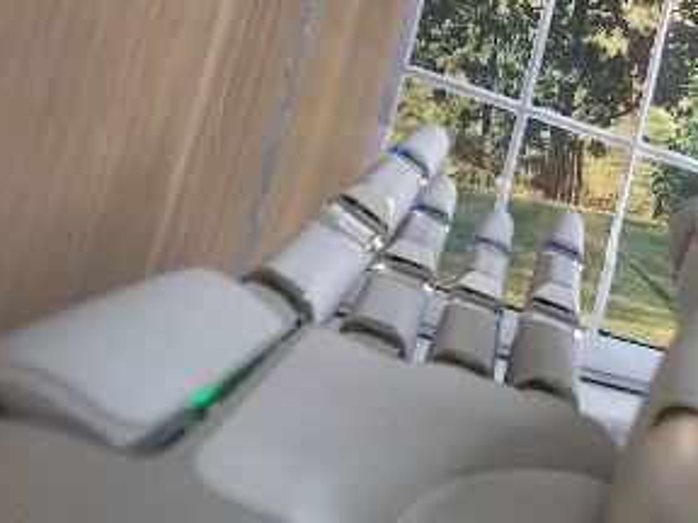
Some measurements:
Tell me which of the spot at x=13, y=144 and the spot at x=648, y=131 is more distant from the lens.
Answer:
the spot at x=648, y=131
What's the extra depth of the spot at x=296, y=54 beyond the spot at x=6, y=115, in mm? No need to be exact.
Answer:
155 mm
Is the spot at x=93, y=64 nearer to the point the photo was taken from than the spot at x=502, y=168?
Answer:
yes
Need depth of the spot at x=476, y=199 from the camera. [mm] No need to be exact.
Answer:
547 mm
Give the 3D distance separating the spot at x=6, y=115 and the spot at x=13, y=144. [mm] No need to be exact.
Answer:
8 mm
